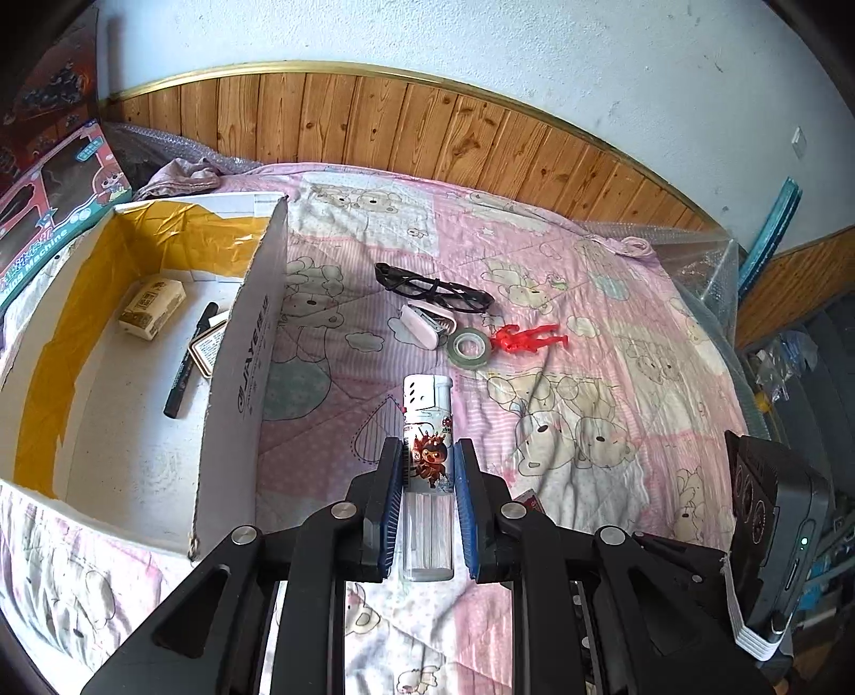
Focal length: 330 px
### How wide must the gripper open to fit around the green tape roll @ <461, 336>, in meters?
0.049 meters

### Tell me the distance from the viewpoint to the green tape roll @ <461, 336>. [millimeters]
361 millimeters

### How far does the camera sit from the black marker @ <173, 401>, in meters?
0.232 meters

